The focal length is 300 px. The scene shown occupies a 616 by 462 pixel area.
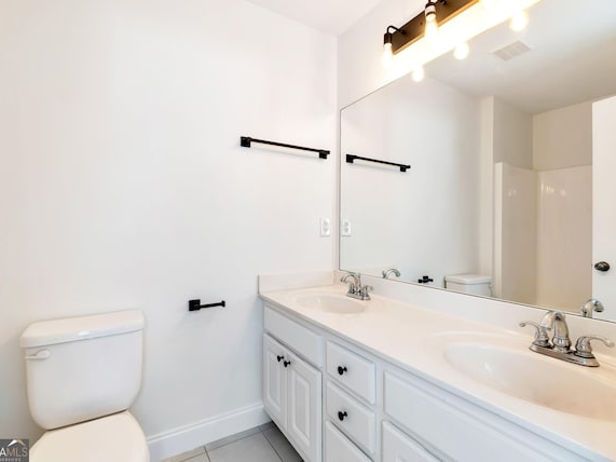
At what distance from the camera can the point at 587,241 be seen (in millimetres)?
989

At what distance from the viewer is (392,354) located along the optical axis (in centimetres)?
91

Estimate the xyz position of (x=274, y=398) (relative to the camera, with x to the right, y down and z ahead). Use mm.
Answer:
(-186, 931, 1652)

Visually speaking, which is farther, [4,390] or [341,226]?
[341,226]

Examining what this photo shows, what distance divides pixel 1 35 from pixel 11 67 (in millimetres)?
127

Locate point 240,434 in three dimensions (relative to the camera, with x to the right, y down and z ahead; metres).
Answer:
(-0.39, 1.17, 1.71)

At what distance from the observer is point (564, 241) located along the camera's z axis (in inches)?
40.9

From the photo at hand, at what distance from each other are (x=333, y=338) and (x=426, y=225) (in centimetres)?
79

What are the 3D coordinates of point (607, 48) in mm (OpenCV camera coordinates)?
(968, -591, 970)

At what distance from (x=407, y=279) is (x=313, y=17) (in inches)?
66.9

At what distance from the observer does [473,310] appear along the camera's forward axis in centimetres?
126

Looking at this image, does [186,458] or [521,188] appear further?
[186,458]

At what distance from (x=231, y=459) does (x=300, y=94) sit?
6.97ft

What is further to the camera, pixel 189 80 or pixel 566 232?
pixel 189 80

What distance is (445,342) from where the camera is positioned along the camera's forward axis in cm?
102

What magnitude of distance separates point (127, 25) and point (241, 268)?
1338 millimetres

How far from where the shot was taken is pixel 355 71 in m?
1.93

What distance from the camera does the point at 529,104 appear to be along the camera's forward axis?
115 centimetres

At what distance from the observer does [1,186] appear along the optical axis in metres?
1.21

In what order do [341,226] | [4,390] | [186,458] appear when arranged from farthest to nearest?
[341,226]
[186,458]
[4,390]

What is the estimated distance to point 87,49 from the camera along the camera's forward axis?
1.35 metres

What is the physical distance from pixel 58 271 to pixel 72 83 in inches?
33.1

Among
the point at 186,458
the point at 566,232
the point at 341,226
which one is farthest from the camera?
the point at 341,226
